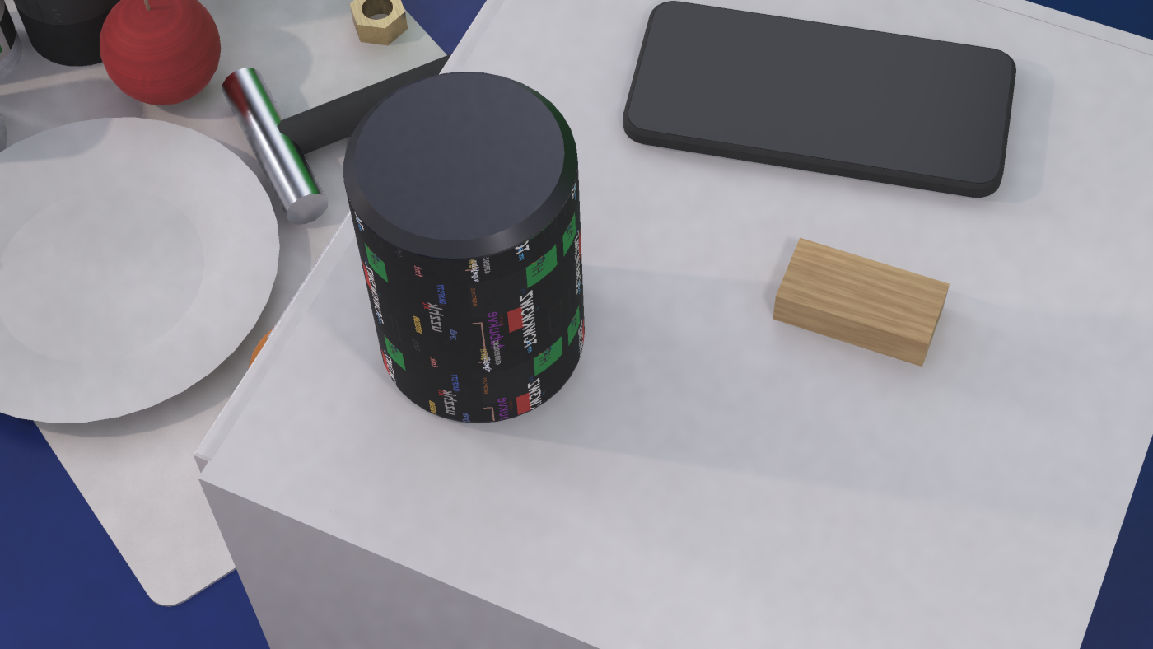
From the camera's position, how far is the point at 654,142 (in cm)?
71.4

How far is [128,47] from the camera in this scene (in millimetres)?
1120

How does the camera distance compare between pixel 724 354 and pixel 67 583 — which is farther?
pixel 67 583

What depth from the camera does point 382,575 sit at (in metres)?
0.641

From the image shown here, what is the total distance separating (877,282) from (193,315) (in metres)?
0.532

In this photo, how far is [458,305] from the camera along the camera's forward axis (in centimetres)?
58.5

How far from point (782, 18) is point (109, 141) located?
0.547 m

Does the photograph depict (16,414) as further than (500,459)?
Yes

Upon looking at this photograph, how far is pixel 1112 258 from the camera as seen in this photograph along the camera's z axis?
68.4cm

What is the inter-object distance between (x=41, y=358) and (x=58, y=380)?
23 mm

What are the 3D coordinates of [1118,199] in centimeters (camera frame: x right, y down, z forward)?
(20.5, -4.7, 69.8)

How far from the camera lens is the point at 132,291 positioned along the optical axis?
3.582ft

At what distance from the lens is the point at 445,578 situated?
621 mm

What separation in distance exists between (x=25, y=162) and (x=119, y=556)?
0.900 feet

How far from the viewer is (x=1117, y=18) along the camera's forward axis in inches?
47.02

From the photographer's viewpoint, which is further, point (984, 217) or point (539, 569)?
point (984, 217)

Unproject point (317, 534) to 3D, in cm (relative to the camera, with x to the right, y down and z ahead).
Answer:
(-8.9, 7.2, 63.6)
